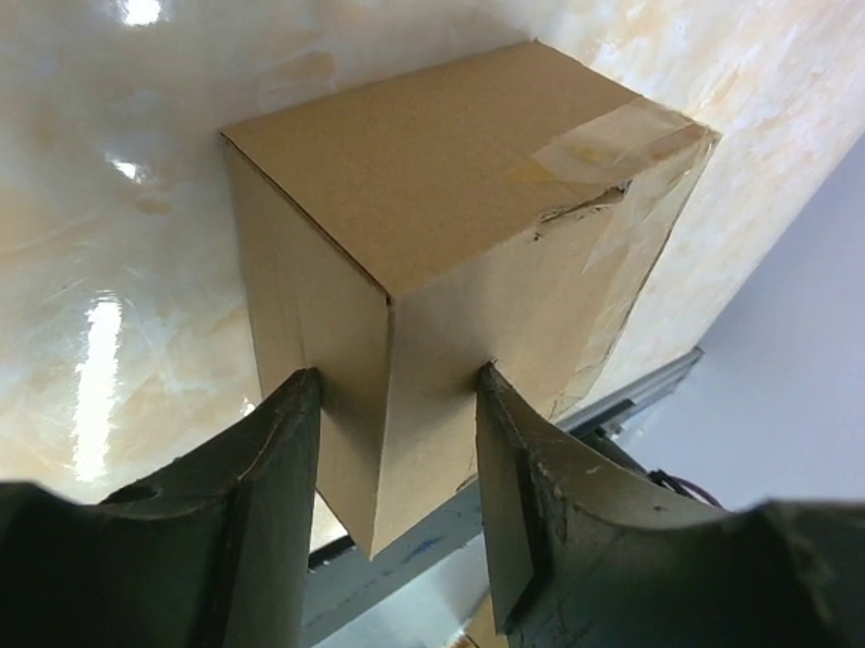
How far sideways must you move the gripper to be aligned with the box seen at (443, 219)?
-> 0.8 cm right
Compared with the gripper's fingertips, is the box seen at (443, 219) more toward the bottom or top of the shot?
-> top
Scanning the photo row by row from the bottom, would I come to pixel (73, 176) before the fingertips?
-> no
